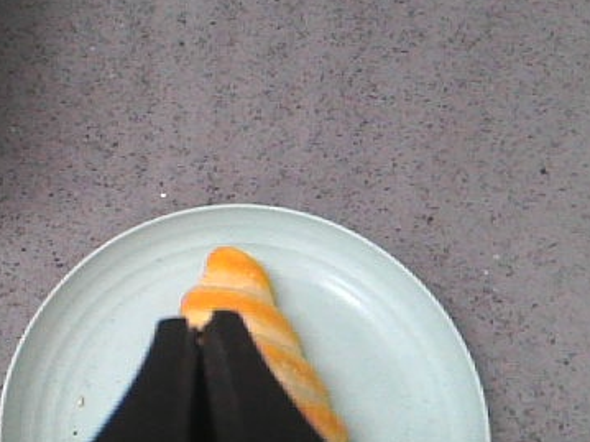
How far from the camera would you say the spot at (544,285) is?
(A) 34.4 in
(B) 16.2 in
B
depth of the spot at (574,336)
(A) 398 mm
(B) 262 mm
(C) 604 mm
A
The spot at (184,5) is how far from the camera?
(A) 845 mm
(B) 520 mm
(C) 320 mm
B
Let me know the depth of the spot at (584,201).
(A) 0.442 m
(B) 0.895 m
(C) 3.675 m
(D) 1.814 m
A
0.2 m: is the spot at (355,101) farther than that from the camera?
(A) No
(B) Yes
B
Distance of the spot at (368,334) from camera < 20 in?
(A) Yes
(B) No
A
